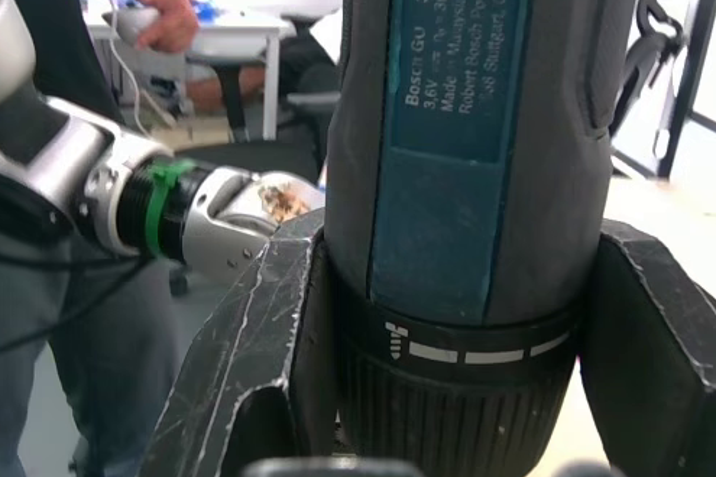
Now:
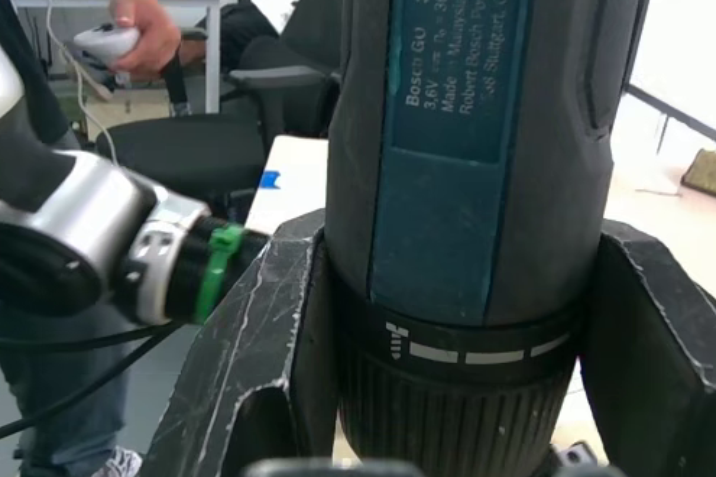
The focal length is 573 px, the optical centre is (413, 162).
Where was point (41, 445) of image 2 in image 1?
[93, 459]
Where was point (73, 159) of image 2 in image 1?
moved
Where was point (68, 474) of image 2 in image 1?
out of view
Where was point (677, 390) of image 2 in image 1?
on the gripper
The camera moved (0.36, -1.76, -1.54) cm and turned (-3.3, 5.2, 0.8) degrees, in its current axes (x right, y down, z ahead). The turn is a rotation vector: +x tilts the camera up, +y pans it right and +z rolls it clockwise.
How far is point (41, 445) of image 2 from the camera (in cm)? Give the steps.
Same point in image 1: (93, 459)
Lens distortion: small
Without the rotation = (93, 459) rotated by (3.3, -5.2, -0.8) degrees = (36, 438)
Parallax in y = 438 - 445 = -7 px, too small to triangulate
Depth by eye: about 89.3 cm
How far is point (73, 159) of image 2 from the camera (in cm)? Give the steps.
Same point in image 1: it moved, so can't triangulate
Depth by eye: about 27.5 cm
